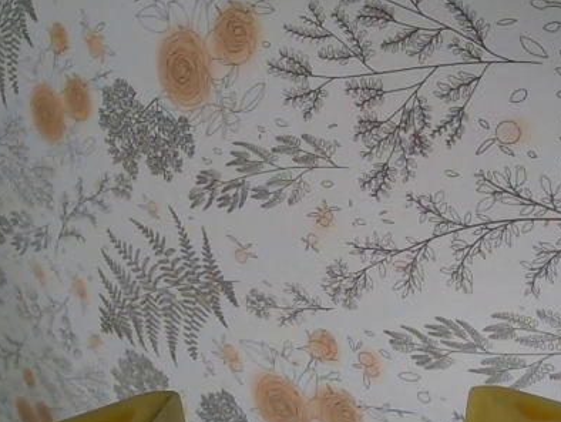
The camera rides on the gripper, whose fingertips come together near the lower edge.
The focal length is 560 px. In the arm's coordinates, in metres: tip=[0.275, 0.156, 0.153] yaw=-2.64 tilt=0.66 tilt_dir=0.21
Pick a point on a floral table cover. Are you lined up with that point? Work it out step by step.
Floral table cover: at (316, 148)
Going straight down, the gripper lands at: (552, 216)
Error right in the picture ≈ -0.105 m
Error up in the picture ≈ 0.016 m
Picture right, in the arm's axes = (cos(yaw), sin(yaw)) = (cos(-2.64), sin(-2.64)) = (-0.877, -0.481)
Picture up, in the arm's axes = (-sin(yaw), cos(yaw)) = (0.481, -0.877)
Move = error right · picture right + error up · picture up = -0.105 · (-0.877, -0.481) + 0.016 · (0.481, -0.877) = (0.100, 0.036) m
New position = tip + move = (0.275, 0.156) + (0.100, 0.036) = (0.375, 0.192) m
Length of the move = √(0.100² + 0.036²) = 0.106 m
Lined up (within 0.02 m)? 0.106 ≥ 0.02, so no
